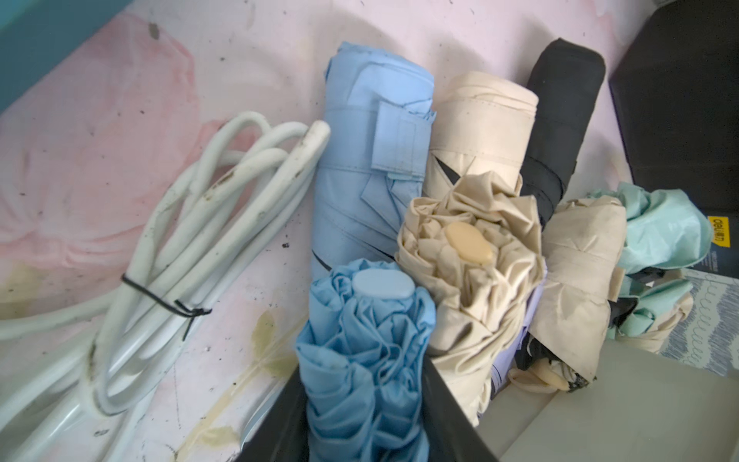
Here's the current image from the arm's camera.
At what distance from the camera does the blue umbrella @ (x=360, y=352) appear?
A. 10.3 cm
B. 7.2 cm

B

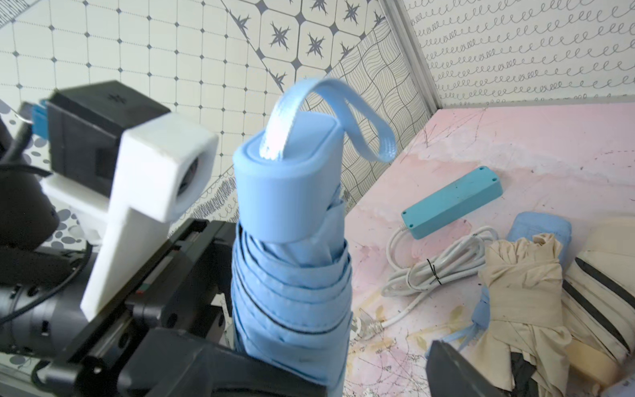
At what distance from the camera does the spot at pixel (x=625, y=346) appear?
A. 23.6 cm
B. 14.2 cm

A

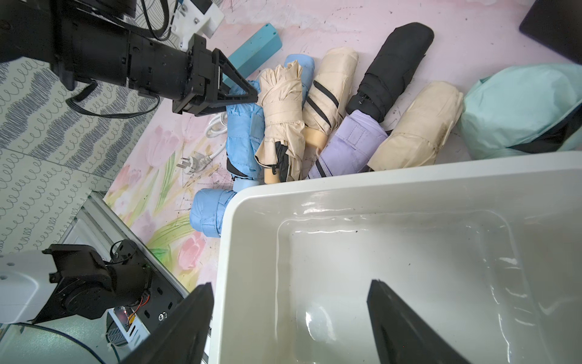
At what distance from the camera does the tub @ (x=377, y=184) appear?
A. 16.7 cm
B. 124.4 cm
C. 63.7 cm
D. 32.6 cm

A

